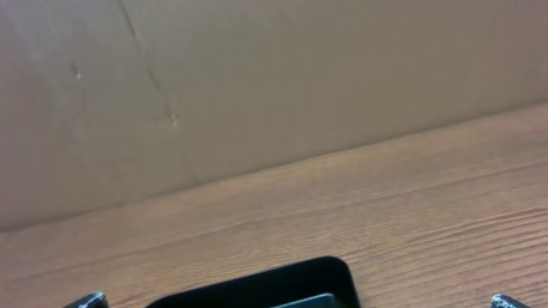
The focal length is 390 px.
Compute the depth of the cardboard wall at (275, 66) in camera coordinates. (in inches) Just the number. 22.5
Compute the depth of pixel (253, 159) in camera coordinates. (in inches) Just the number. 25.1
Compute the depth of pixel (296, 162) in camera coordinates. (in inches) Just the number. 25.0
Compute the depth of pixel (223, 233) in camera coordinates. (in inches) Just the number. 19.6
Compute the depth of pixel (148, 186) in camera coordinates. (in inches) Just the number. 26.1
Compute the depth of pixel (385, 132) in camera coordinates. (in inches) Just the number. 24.1
